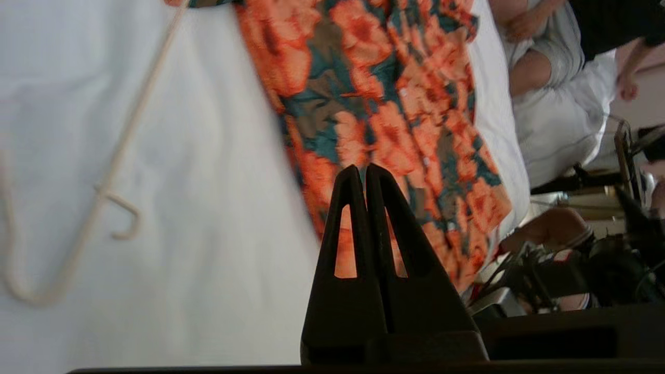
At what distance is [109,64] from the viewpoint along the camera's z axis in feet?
0.719

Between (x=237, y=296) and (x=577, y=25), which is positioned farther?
(x=577, y=25)

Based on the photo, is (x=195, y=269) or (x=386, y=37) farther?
(x=386, y=37)

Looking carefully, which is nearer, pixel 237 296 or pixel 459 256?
pixel 237 296

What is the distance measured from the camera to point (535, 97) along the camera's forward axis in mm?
1373

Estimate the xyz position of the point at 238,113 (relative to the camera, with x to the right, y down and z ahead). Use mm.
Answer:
(-81, -66, 286)

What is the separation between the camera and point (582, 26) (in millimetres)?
1361

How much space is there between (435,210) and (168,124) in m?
0.372

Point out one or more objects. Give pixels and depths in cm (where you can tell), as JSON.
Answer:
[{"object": "hanger", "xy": [103, 187]}, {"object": "person", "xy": [550, 67], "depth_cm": 132.4}]

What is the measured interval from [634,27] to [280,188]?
1675mm

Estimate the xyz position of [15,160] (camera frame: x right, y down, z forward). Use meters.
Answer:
(-0.169, -0.016, 0.176)

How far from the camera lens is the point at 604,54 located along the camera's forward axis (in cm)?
144.7

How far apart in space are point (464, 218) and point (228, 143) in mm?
427

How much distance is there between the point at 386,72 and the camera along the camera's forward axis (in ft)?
1.518

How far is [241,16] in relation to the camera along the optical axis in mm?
302

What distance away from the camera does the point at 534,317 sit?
44.7cm

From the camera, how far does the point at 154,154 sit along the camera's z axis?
23.0 centimetres

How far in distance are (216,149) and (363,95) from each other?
0.714ft
